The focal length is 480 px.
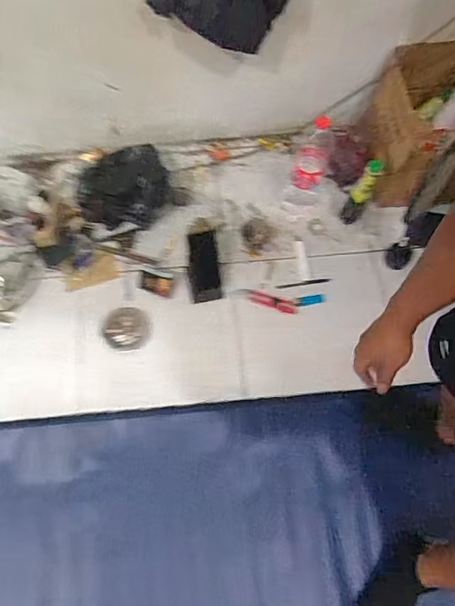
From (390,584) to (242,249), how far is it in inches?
34.17

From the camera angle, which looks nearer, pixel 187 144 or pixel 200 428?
pixel 200 428

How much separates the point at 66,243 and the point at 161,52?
54.3cm

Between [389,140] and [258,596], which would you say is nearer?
[258,596]

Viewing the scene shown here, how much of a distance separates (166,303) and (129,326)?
0.378ft

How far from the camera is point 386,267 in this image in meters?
1.329

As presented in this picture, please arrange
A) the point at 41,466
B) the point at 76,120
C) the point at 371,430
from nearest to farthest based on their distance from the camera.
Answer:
the point at 41,466 → the point at 371,430 → the point at 76,120

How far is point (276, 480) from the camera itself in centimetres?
112.8

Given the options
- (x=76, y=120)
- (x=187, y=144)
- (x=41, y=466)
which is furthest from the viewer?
(x=187, y=144)

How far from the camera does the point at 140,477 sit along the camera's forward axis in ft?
3.584

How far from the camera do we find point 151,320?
1.215 metres

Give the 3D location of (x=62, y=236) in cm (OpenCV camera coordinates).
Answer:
(-45.3, -18.1, 126.9)

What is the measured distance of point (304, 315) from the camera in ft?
4.174

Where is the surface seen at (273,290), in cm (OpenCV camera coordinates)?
(12.0, -3.3, 129.5)

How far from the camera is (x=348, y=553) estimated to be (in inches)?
43.18

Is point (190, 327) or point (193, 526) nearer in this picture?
point (193, 526)

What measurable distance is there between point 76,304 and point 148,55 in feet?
2.122

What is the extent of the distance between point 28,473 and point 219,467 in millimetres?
437

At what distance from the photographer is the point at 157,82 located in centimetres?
126.0

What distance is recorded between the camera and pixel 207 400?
1157mm

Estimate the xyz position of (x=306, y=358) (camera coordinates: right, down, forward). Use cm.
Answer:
(19.7, 14.2, 123.4)

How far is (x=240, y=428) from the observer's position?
1145 mm

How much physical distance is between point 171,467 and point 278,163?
94.1cm
